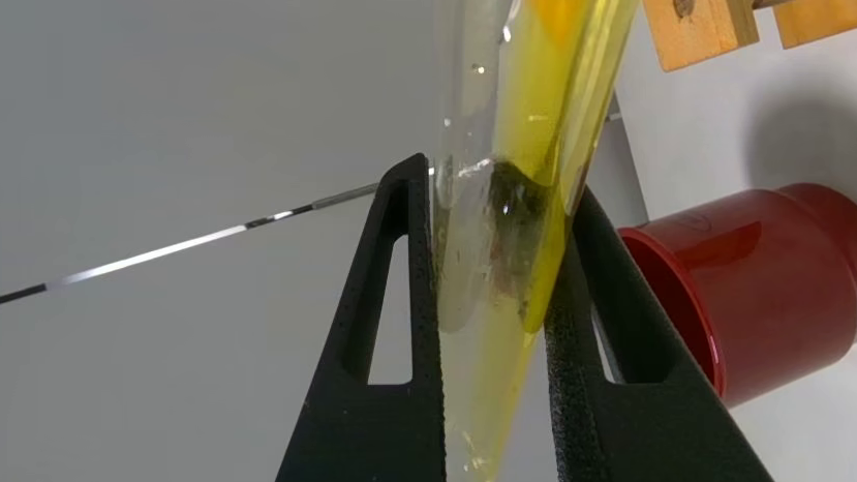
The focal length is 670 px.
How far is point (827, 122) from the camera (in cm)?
26.8
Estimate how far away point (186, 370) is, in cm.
37.0
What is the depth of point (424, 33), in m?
0.40
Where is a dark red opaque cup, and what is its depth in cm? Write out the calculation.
Pixel: (765, 265)
Edge pixels: (734, 195), (812, 370)
Size in pixels = √((812 − 734)² + (370 − 195)²) = 192 px
Real size ≈ 7.3 cm
Distance from the camera = focal length × real size ÷ size in pixels = 670 × 7.3 ÷ 192 = 25.5 cm
